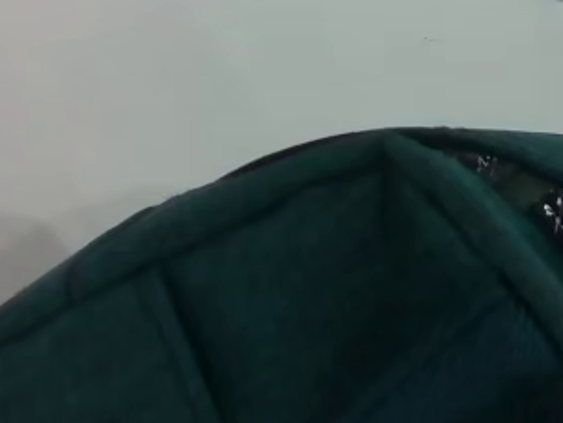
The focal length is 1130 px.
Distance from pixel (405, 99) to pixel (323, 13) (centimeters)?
6.0 cm

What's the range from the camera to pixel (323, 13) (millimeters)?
534 mm

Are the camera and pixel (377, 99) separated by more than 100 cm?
no

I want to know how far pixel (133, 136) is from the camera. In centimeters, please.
40.7 cm

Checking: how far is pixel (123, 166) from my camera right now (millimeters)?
397 mm

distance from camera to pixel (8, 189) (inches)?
14.1 in

